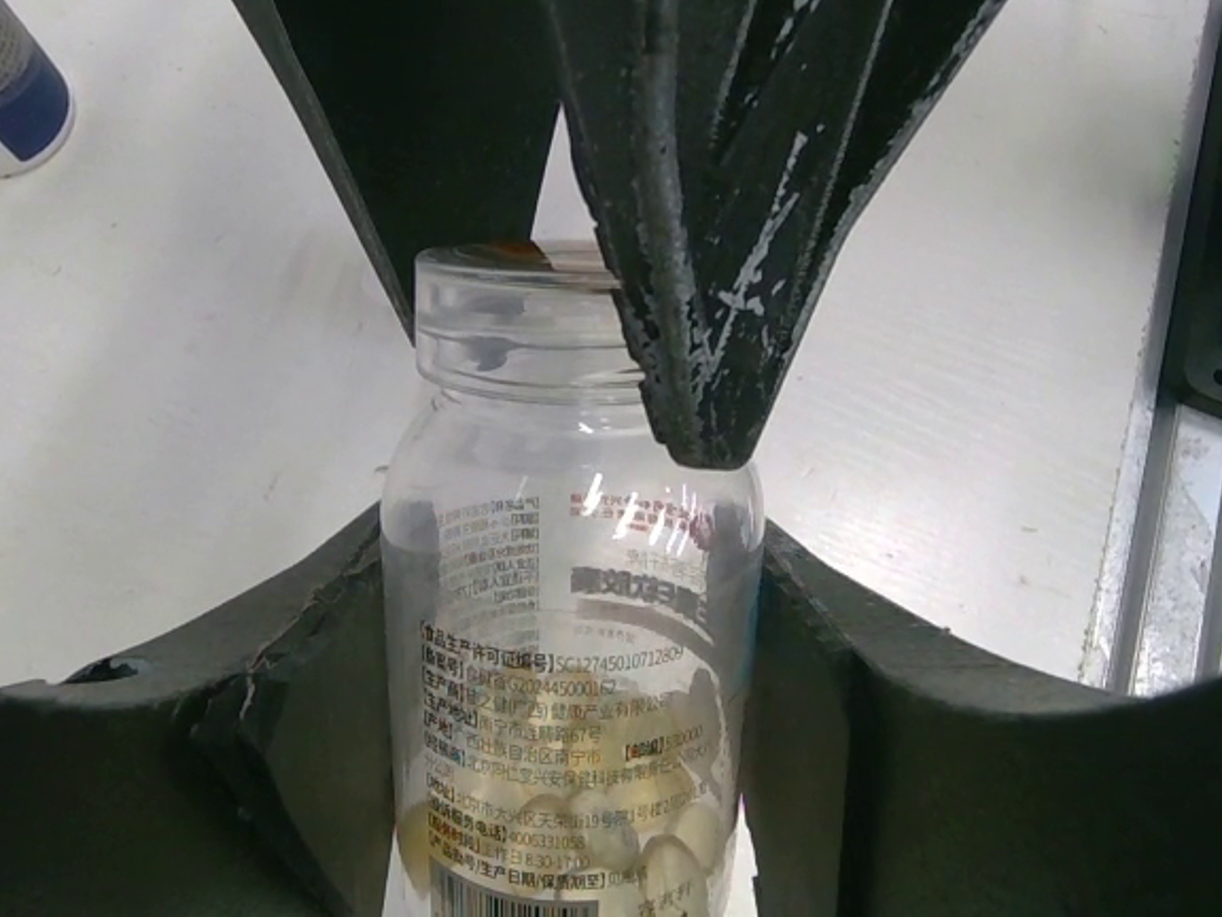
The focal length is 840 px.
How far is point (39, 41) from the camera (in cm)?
30.1
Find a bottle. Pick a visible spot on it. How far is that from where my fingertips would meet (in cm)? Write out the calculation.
Where the fingertips would meet: at (572, 517), depth ≈ 14.9 cm
Bottle: at (573, 576), depth ≈ 9.0 cm
Ahead = object depth - fingertip depth = 9.0 - 14.9 = -5.9 cm
Right of the fingertips ≈ 0.0 cm
Down from the fingertips ≈ -0.1 cm
Total distance = √(ahead² + right² + down²) = √((-5.9)² + 0.0² + (-0.1)²) = 5.9 cm
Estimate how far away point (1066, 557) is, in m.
0.281
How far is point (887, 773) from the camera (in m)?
0.065
